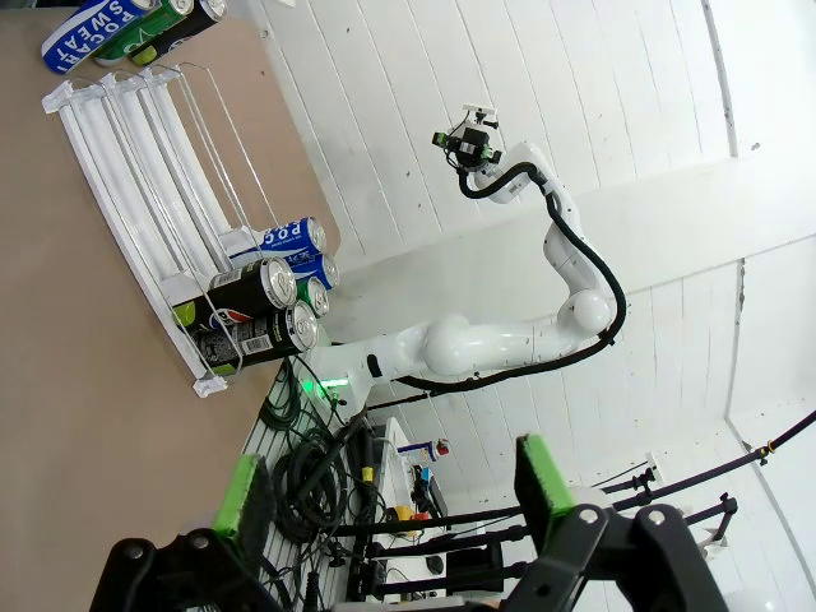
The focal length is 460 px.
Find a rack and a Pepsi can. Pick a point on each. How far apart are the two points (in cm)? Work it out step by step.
Rack: pixel (129, 121), depth ≈ 45.0 cm
Pepsi can: pixel (242, 293), depth ≈ 44.0 cm
Offset in the image plane ≈ 26.8 cm
Depth offset = 45.0 - 44.0 = 1.0 cm
Total distance = sqrt(offset in the image plane^2 + depth offset^2) = sqrt(26.8^2 + 1.0^2) = 26.8 cm
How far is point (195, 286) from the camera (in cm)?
46.3
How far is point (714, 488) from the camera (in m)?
2.048
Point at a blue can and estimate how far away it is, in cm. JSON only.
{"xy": [100, 19], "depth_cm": 30.4}
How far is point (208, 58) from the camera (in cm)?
66.1
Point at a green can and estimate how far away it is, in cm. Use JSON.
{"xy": [115, 50], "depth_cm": 39.4}
